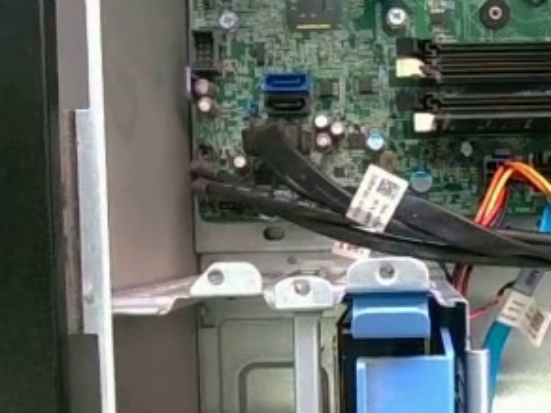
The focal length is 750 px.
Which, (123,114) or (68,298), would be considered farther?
(123,114)

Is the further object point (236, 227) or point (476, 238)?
point (236, 227)

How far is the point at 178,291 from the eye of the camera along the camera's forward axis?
182 mm

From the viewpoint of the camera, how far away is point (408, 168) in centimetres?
29.3

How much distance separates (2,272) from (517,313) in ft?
0.57

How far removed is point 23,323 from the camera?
5.89 inches

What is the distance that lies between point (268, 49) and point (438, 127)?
75 mm

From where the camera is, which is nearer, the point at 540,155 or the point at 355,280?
the point at 355,280

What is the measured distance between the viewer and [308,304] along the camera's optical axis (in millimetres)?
157

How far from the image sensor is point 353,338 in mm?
158

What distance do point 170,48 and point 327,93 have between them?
2.37 inches

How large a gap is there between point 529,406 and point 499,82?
13.6cm

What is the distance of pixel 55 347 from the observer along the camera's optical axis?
14.9 cm

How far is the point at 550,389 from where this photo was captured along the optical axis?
299 millimetres

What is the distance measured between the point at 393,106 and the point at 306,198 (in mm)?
71

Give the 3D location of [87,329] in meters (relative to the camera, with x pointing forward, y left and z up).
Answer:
(0.154, 0.037, -0.025)

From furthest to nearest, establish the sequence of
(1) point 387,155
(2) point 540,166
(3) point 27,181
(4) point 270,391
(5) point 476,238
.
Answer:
(4) point 270,391 > (1) point 387,155 > (2) point 540,166 > (5) point 476,238 > (3) point 27,181

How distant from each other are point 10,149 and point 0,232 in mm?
16

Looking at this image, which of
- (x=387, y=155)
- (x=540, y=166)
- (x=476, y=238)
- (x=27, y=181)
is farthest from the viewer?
(x=387, y=155)

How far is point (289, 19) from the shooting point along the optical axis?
0.992ft

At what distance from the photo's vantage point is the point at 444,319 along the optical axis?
0.16 meters

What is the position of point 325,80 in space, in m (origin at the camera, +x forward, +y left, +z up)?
(0.298, -0.020, 0.049)

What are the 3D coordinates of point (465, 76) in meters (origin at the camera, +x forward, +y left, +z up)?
(0.281, -0.072, 0.050)
